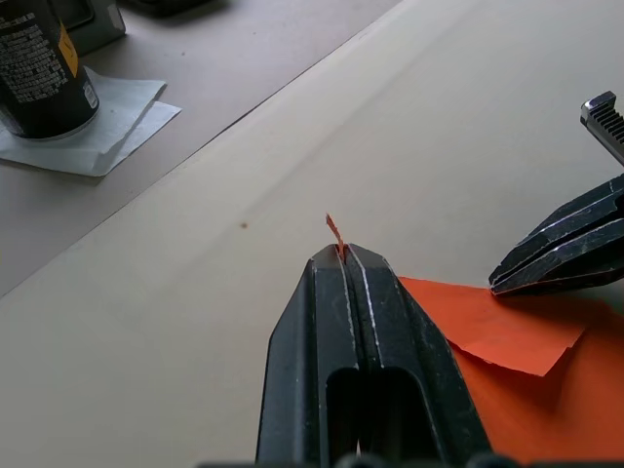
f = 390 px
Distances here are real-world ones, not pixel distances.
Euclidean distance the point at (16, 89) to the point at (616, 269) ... 297 mm
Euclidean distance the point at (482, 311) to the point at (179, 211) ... 152 mm
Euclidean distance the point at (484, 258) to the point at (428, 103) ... 129 mm
